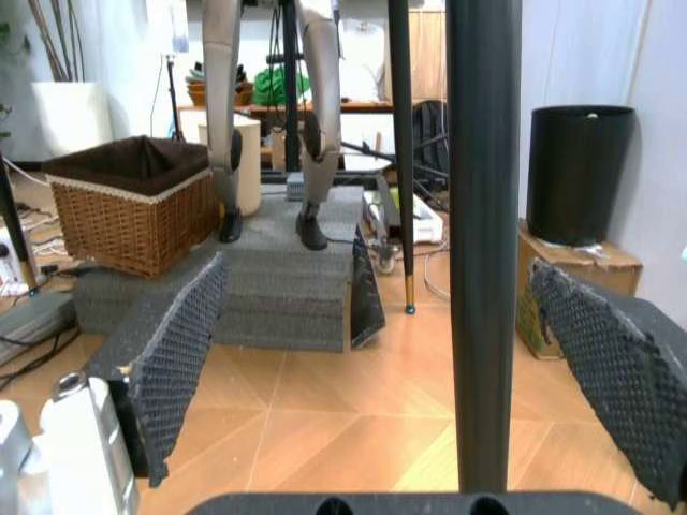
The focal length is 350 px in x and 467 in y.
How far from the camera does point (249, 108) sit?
6.940ft

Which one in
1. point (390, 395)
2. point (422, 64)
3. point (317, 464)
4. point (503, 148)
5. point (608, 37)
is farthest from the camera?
point (422, 64)

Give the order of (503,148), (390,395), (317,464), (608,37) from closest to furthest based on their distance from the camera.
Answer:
(503,148) < (317,464) < (390,395) < (608,37)

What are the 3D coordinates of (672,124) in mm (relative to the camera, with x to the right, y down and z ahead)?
(689, -203, 713)

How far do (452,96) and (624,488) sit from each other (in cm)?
64.5

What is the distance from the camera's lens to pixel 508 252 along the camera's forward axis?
24.6 centimetres

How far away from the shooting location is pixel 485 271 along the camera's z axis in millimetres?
245

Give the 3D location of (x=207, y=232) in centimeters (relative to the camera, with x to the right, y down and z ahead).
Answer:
(-46.2, -6.3, 120.2)

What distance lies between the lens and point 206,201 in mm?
1157

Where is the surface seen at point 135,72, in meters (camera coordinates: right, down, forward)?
(-1.439, -0.969, 2.415)

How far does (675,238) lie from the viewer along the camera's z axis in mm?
701

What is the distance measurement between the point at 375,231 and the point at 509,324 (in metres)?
1.257

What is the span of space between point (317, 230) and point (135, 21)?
6.873ft

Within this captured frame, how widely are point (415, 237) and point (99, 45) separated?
2.444 meters

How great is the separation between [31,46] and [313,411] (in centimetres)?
299.9

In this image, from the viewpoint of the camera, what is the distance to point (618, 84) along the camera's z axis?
856 millimetres

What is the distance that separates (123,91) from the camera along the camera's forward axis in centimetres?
245.1

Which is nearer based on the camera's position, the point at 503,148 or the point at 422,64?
the point at 503,148

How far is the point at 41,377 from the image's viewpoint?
804 mm

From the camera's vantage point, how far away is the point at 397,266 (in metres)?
1.220

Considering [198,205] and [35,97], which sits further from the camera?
[35,97]

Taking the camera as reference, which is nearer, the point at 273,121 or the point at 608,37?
the point at 608,37

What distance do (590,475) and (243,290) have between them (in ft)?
2.574
